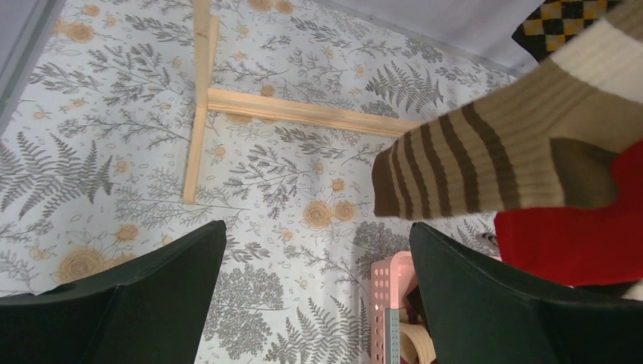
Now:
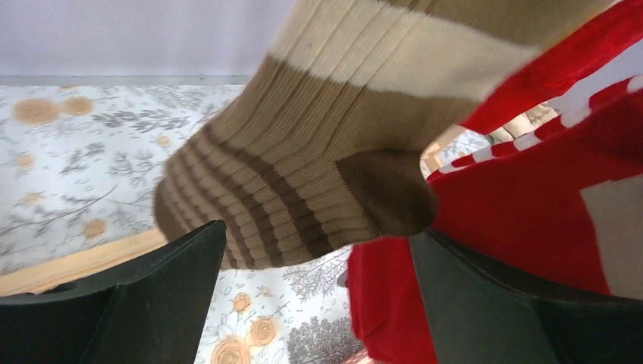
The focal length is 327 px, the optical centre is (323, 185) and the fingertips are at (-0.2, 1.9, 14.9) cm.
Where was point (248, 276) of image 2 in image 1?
[349, 171]
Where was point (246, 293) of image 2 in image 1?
[343, 181]
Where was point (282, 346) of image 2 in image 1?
[353, 227]
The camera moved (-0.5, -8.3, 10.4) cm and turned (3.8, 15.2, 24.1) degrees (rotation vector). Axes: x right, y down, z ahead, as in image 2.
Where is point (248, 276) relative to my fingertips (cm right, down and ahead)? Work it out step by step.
Same point in image 1: (349, 171)
Lens distortion: small
With the camera's turn undone = (349, 171) rotated by (-3.8, -15.2, -24.1) degrees = (260, 201)
Shift in y = 201 - 276 = -75 px
Pixels from centre = 201 - 185 = 16 px
Depth = (focal length * move down - pixels from centre * move ahead) / shift = (327 * (-8.3) - 16 * 10.4) / (-75) = (-2714.1 - 166.4) / (-75) = -2880.5 / (-75) = 38.4 cm
Right of the camera = (x - centre x) * depth / focal length = (248 - 323) * 38.4 / 327 = -8.8 cm
Down from the camera = (y - centre y) * depth / focal length = (276 - 185) * 38.4 / 327 = 10.7 cm
From the fingertips = (right, down, depth) - fingertips = (-8.8, 10.7, 38.4) - (-0.2, 1.9, 14.9) = (-8.6, 8.8, 23.5) cm
Would closing now pinch that exact spot? no
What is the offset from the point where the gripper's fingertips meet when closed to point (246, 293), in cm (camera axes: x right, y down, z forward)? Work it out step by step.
Same point in image 1: (343, 181)
Lens distortion: small
With the camera's turn undone = (343, 181) rotated by (-3.8, -15.2, -24.1) degrees = (259, 213)
Shift in y = 213 - 293 = -80 px
Pixels from centre = 213 - 185 = 28 px
Depth = (focal length * move down - pixels from centre * move ahead) / shift = (327 * (-8.3) - 28 * 10.4) / (-80) = (-2714.1 - 291.2) / (-80) = -3005.3 / (-80) = 37.6 cm
Right of the camera = (x - centre x) * depth / focal length = (246 - 323) * 37.6 / 327 = -8.9 cm
Down from the camera = (y - centre y) * depth / focal length = (293 - 185) * 37.6 / 327 = 12.4 cm
From the fingertips = (right, down, depth) - fingertips = (-8.9, 12.4, 37.6) - (-0.2, 1.9, 14.9) = (-8.7, 10.5, 22.7) cm
Would closing now pinch that exact spot? no
